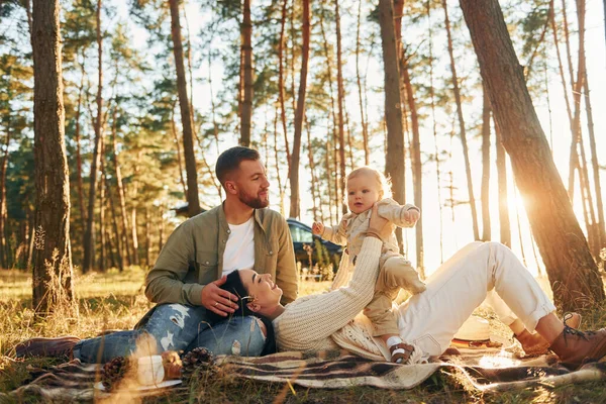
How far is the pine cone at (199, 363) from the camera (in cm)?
303.7
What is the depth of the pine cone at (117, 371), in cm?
278.3
